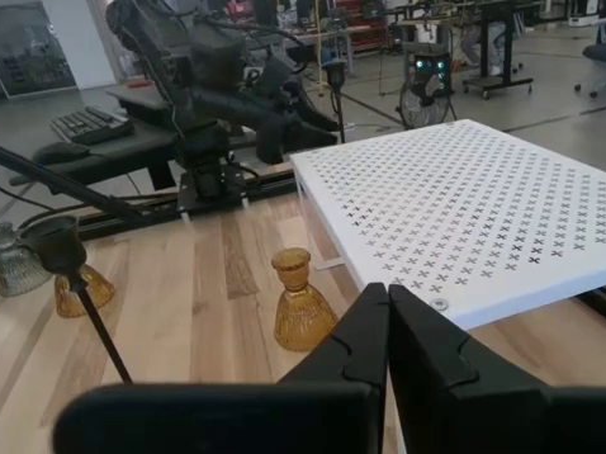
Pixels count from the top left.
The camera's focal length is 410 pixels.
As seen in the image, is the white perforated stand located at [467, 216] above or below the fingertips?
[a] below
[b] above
[b] above
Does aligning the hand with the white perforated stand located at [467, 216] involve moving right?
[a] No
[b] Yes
[b] Yes
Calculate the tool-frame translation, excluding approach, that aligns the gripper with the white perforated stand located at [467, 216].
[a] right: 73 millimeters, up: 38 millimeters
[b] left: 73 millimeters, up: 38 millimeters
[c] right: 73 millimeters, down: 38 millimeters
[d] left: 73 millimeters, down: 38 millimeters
[c] right: 73 millimeters, down: 38 millimeters
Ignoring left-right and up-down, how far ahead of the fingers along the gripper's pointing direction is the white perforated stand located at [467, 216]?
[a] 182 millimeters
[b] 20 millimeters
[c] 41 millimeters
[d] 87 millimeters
[a] 182 millimeters
